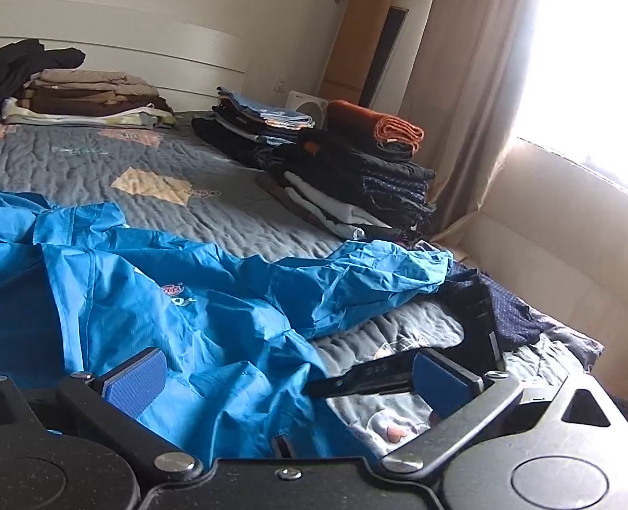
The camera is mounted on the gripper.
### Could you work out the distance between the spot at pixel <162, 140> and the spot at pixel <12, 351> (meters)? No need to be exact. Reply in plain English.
Around 1.1 m.

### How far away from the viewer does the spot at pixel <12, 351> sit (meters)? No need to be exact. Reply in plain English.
I'd say 0.3 m.

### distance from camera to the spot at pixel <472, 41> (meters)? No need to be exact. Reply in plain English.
The depth is 1.5 m.

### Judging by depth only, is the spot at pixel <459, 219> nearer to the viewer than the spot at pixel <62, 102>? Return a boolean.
False

